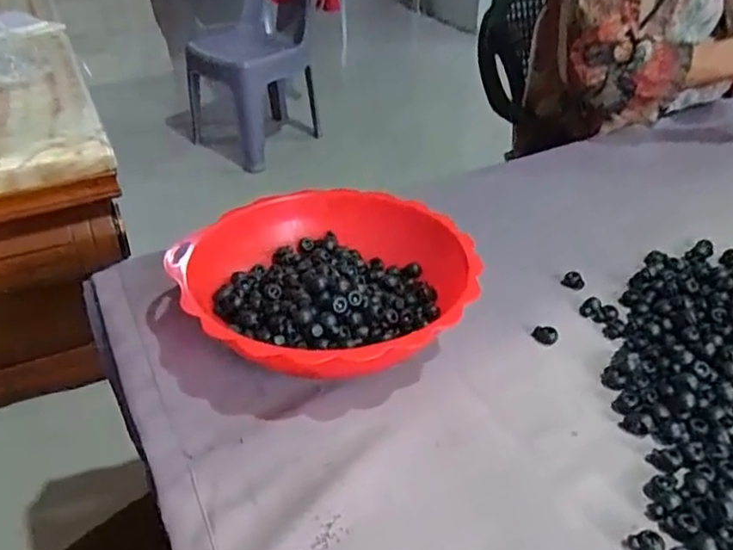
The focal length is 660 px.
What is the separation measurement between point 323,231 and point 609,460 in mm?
323

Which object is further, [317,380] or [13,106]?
[13,106]

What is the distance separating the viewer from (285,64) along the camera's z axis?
2.089 m

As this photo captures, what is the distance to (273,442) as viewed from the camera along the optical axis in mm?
471

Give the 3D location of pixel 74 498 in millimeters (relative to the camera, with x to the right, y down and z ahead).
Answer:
(-480, 368, 1051)

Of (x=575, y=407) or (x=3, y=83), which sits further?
(x=3, y=83)

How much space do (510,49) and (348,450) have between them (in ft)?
3.062

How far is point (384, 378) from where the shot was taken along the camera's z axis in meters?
0.525

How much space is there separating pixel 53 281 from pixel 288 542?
0.887 m

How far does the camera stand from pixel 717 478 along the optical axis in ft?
1.466

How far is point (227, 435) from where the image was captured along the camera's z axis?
475mm

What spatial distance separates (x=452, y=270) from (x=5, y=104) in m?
1.027

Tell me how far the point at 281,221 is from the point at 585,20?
519 millimetres

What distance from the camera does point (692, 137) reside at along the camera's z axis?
3.157ft

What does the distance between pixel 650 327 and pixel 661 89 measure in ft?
1.438

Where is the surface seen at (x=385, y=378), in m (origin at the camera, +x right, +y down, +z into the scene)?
(0.015, 0.082, 0.525)

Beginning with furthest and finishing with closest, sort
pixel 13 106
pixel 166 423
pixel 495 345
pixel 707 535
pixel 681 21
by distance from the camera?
pixel 13 106
pixel 681 21
pixel 495 345
pixel 166 423
pixel 707 535

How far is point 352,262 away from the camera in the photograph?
601 mm

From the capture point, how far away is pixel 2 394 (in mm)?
1219

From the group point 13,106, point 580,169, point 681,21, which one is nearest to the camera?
point 580,169

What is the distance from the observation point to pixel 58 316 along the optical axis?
3.820ft

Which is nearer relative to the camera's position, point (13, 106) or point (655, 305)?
point (655, 305)

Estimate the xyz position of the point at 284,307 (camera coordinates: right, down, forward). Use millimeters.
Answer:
(-66, 26, 518)
